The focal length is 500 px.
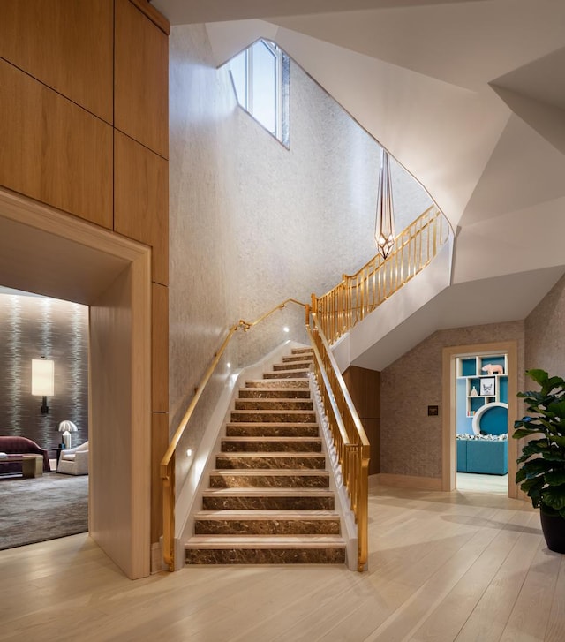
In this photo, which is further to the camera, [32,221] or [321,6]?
[321,6]

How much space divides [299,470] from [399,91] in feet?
11.9

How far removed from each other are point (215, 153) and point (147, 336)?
11.0 feet

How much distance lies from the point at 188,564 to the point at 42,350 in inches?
326

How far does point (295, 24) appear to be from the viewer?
3.85 metres

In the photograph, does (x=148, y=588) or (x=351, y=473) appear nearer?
(x=148, y=588)

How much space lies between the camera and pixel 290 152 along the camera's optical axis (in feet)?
32.0

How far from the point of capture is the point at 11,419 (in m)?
10.3

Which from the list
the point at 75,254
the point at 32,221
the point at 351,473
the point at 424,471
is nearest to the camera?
the point at 32,221

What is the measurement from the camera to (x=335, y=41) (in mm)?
3812

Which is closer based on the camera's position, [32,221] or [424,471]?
[32,221]

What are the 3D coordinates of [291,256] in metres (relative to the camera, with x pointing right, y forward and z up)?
(0.18, 9.51, 1.23)

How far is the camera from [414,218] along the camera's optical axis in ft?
31.6

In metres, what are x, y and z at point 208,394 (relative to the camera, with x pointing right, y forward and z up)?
(-0.85, 5.71, -0.84)

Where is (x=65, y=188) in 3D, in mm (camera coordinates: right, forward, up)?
(-1316, 3021, 804)

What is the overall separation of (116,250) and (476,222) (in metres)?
3.89

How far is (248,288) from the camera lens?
8.14 metres

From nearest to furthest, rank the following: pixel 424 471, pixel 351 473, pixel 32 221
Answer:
pixel 32 221
pixel 351 473
pixel 424 471

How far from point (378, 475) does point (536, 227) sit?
468 centimetres

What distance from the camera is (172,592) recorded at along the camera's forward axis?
132 inches

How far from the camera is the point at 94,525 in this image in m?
4.68

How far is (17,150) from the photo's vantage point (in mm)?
2715

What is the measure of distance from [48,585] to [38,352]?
321 inches
